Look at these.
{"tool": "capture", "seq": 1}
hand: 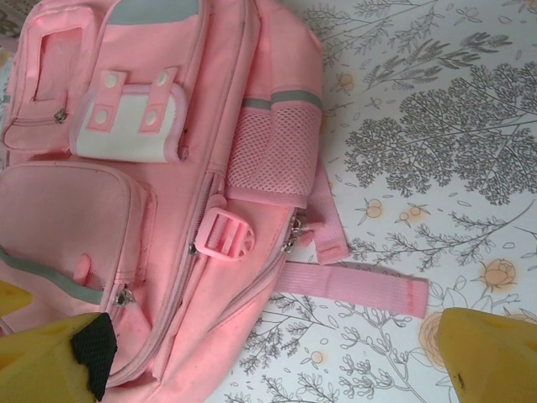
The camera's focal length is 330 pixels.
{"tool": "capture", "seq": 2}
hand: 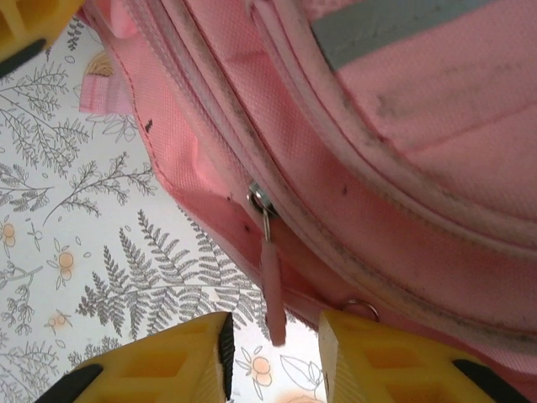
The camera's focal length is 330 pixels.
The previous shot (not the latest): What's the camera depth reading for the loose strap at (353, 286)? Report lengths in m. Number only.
0.253
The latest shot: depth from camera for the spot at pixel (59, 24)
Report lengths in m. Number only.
0.083
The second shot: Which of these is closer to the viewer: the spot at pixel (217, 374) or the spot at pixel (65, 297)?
spot at pixel (217, 374)
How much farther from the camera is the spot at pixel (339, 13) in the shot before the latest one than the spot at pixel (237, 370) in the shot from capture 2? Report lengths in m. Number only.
0.107
